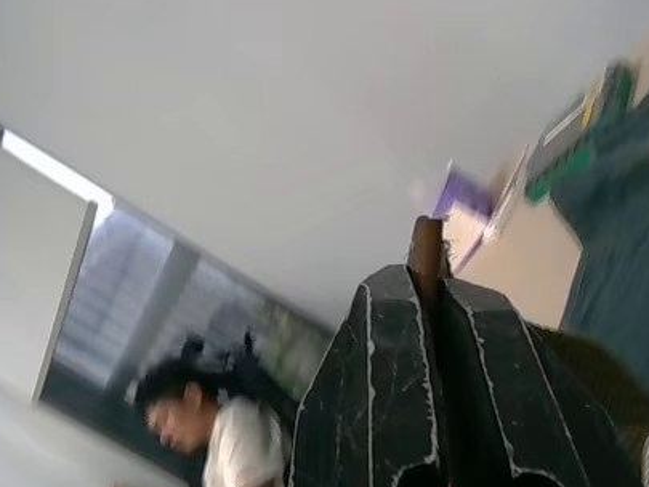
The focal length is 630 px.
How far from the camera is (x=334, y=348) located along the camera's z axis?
7.7cm

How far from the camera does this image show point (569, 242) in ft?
1.73

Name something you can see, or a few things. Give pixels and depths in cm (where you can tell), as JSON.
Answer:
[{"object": "brown braided belt", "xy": [427, 249], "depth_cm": 9.0}, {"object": "person", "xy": [228, 454]}]

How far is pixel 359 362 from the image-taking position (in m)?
0.07

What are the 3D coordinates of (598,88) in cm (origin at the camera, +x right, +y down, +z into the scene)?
(27.6, -15.5, 60.9)

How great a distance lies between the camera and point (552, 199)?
514mm

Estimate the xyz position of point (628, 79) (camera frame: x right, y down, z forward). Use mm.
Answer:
(304, -163, 600)

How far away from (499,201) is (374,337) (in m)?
0.74

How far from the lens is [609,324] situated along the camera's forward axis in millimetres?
396

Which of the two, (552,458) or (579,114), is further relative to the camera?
(579,114)

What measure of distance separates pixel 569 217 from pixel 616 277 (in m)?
0.09

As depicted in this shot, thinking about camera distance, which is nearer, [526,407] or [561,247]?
[526,407]

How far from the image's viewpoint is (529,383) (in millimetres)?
66

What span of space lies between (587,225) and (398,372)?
465 millimetres

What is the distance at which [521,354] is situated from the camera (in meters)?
0.07

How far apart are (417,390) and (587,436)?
0.68 inches

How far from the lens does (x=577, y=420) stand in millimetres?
63

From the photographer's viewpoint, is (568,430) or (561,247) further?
(561,247)
